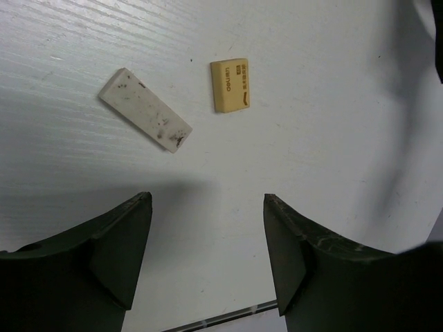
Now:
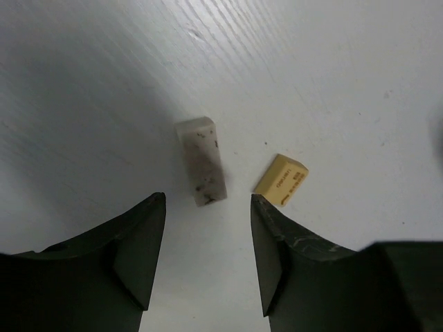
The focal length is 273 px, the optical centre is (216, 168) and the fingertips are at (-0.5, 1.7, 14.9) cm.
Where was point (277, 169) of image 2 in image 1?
[218, 76]
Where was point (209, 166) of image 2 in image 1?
[153, 109]
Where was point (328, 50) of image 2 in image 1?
out of view
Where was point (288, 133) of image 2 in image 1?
[205, 38]
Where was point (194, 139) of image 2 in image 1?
[119, 93]
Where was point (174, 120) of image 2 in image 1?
[93, 90]
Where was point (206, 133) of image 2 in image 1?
[125, 80]
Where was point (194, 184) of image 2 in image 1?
[151, 133]
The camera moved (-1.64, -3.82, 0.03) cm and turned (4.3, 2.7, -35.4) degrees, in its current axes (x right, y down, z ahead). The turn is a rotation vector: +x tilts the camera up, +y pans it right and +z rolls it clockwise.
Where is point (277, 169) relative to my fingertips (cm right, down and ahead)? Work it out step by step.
In image 1: (218, 76)
Lens distortion: small
Corrected for the turn = (218, 76) rotated by (-4.3, -2.7, 35.4) degrees = (252, 111)
Parallax in y = 111 - 169 = -58 px
Pixels from centre = 111 - 168 = -57 px
Depth = (focal length · move down - pixels from centre · move ahead) / parallax = (273 · (-3.82) - (-57) · 0.03) / (-58) = (-1042.86 - (-1.71)) / (-58) = -1041.15 / (-58) = 18.0 cm
Right of the camera = (x - centre x) · depth / focal length = (277 - 216) · 18.0 / 273 = 4.0 cm
Down from the camera = (y - centre y) · depth / focal length = (169 - 168) · 18.0 / 273 = 0.1 cm
Offset = (right, down, depth) - fingertips = (4.0, 0.1, 18.0) - (-0.5, 1.7, 14.9) = (4.5, -1.6, 3.1) cm
Would closing now pinch that exact spot? no
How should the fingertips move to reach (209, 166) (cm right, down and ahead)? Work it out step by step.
In image 1: (153, 109)
Lens distortion: small
Corrected for the turn = (153, 109) rotated by (-4.3, -2.7, 35.4) degrees = (181, 99)
Parallax in y = 99 - 166 = -67 px
Pixels from centre = 99 - 168 = -69 px
Depth = (focal length · move down - pixels from centre · move ahead) / parallax = (273 · (-3.82) - (-69) · 0.03) / (-67) = (-1042.86 - (-2.07)) / (-67) = -1040.79 / (-67) = 15.5 cm
Right of the camera = (x - centre x) · depth / focal length = (209 - 216) · 15.5 / 273 = -0.4 cm
Down from the camera = (y - centre y) · depth / focal length = (166 - 168) · 15.5 / 273 = -0.1 cm
Offset = (right, down, depth) - fingertips = (-0.4, -0.1, 15.5) - (-0.5, 1.7, 14.9) = (0.1, -1.8, 0.6) cm
Would closing now pinch that exact spot? no
